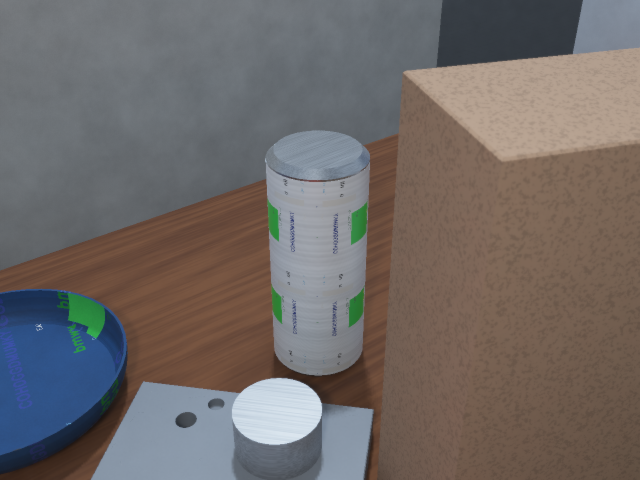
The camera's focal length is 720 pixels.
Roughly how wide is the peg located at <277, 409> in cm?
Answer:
4
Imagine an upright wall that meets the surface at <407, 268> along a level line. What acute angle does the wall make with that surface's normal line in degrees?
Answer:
90
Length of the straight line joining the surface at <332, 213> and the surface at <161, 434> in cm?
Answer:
14
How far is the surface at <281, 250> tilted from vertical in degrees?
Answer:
0
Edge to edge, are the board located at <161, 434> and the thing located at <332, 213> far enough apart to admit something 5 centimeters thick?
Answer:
no
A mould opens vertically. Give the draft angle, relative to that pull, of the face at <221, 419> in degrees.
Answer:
90
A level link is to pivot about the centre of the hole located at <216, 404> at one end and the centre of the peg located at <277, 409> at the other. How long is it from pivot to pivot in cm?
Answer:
4
